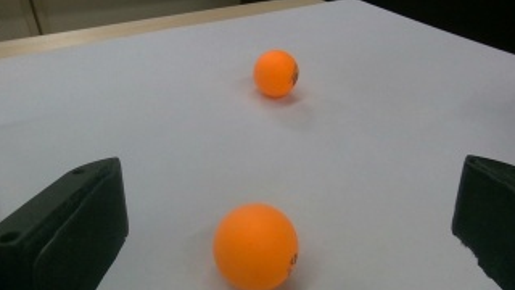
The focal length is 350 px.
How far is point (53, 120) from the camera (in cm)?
26.4
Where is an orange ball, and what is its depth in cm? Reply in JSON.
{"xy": [255, 237], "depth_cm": 15.0}
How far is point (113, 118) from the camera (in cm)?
27.2
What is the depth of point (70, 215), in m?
0.063
